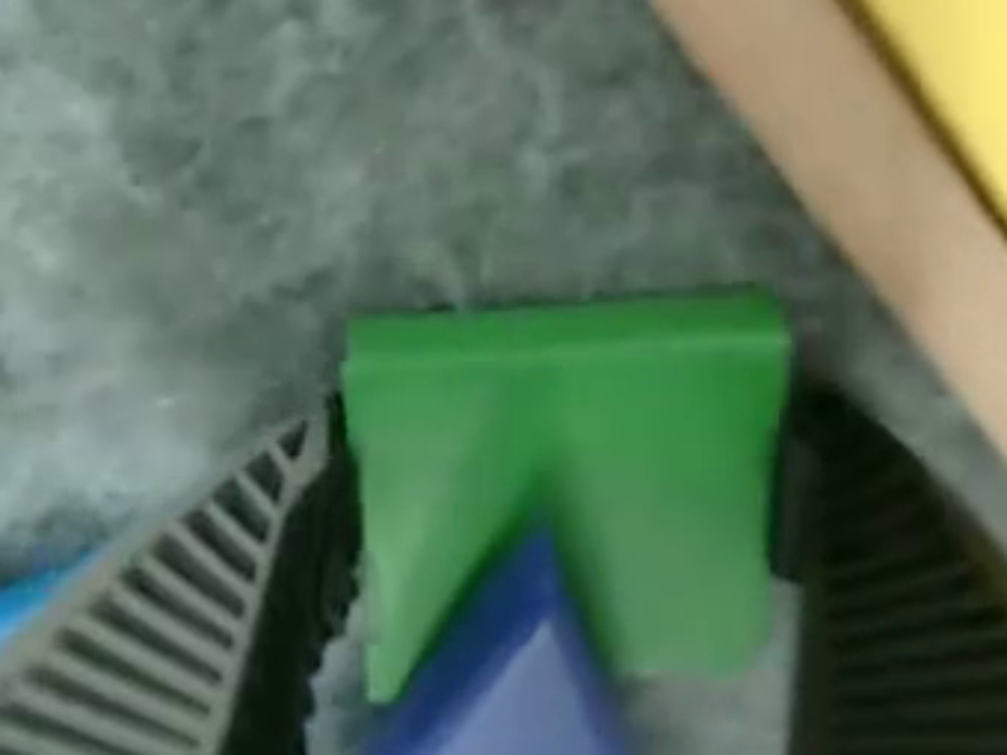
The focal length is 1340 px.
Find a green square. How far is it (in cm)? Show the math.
Pixel: (584, 504)
Edge pixels: (362, 510), (770, 480)
Span in pixels = √((770 - 362)² + (510 - 480)²) = 409 px
True span ≈ 3.4 cm
Distance = focal length × true span / span in pixels = 1340 × 3.4 / 409 = 11.1 cm
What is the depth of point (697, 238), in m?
0.11
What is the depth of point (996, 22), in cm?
9.0
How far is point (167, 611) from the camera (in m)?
0.10
